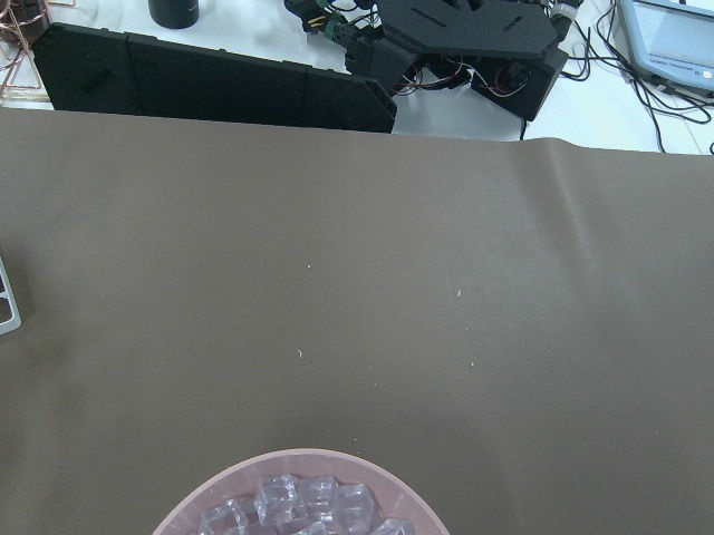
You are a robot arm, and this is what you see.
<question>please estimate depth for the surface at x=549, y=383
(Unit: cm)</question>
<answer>46.9</answer>
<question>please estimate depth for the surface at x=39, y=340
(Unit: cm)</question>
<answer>41.2</answer>
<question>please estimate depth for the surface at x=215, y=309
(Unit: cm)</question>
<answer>45.0</answer>
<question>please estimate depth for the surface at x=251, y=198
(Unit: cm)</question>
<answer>51.3</answer>
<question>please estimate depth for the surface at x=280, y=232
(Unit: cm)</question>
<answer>49.9</answer>
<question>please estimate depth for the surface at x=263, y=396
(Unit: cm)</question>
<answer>42.1</answer>
